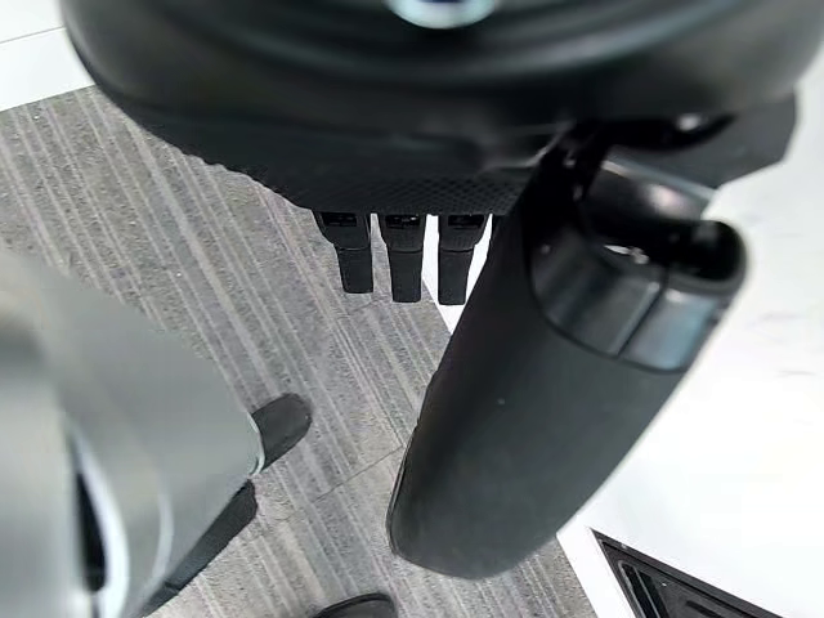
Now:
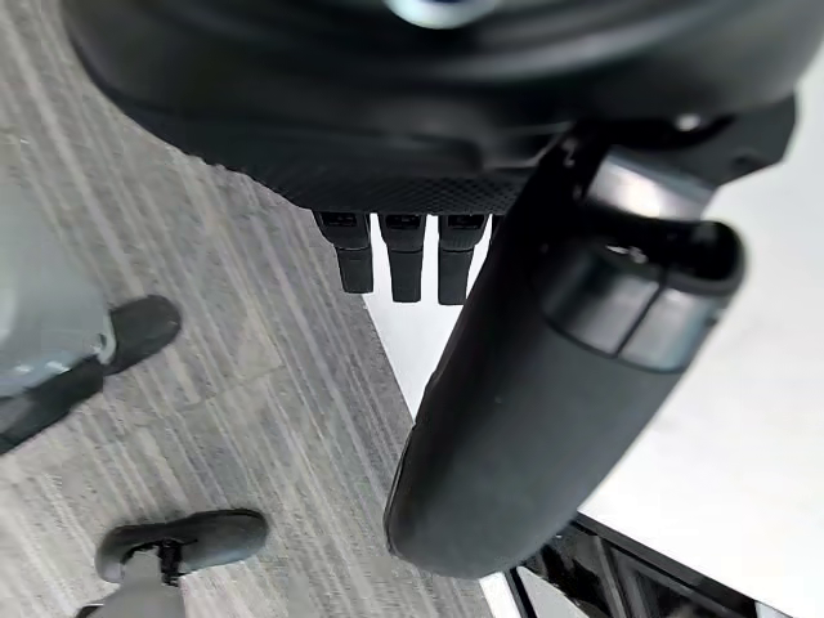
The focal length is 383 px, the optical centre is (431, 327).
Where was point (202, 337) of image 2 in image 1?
[330, 428]
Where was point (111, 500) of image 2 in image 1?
[257, 596]
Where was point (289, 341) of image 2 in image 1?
[404, 423]
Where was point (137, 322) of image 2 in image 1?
[276, 421]
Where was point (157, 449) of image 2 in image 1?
[296, 542]
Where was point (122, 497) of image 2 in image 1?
[267, 593]
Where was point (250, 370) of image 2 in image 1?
[372, 454]
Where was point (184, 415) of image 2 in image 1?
[317, 505]
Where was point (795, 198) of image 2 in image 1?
out of view
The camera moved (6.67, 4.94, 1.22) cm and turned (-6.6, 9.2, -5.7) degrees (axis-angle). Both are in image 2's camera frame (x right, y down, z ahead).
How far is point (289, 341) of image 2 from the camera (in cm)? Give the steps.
Match in image 1: (404, 423)
Lens distortion: small
With the camera's turn undone = (404, 423) rotated by (6.6, -9.2, 5.7) degrees = (335, 373)
Parallax in x = 335 − 289 = 46 px
Pixels from centre = 335 − 431 = -96 px
Depth = (focal length × move right − pixels from centre × move ahead) / parallax = (383 × 6.67 − (-96) × 1.22) / 46 = (2554.61 − (-117.12)) / 46 = 2671.73 / 46 = 58.1 cm
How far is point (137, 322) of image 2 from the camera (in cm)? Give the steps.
Match in image 1: (276, 421)
Lens distortion: small
With the camera's turn undone = (276, 421) rotated by (6.6, -9.2, 5.7) degrees = (196, 361)
Parallax in x = 196 − 137 = 59 px
Pixels from centre = 196 − 431 = -235 px
Depth = (focal length × move right − pixels from centre × move ahead) / parallax = (383 × 6.67 − (-235) × 1.22) / 59 = (2554.61 − (-286.7)) / 59 = 2841.31 / 59 = 48.2 cm
